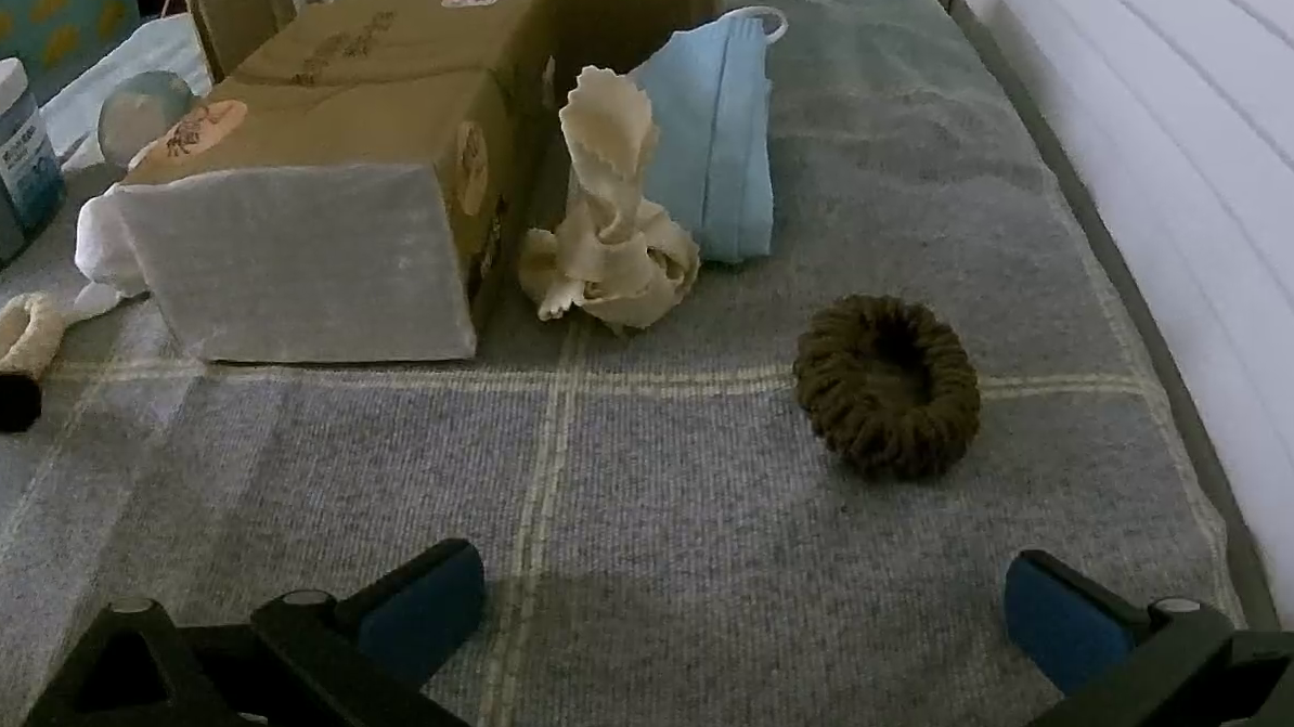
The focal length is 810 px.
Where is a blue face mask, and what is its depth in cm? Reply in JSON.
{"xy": [706, 86], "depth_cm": 22.5}
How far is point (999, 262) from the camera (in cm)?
22.5
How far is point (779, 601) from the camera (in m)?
0.149
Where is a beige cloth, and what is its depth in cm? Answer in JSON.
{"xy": [621, 262], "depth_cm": 17.9}
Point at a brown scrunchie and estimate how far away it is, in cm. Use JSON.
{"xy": [885, 374], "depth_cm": 17.4}
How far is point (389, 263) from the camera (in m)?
0.171
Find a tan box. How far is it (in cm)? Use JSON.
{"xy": [338, 208], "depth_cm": 16.0}
